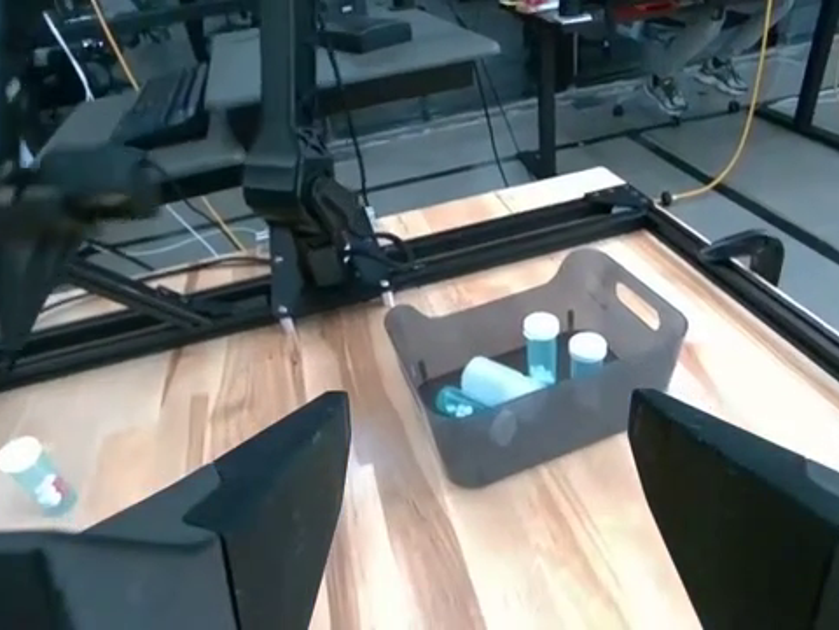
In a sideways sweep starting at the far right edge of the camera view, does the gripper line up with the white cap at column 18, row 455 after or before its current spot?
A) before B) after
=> B)
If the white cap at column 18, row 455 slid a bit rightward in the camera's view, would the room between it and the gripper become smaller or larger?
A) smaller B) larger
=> A)
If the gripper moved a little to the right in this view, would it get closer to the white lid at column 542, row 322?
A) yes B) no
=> A)
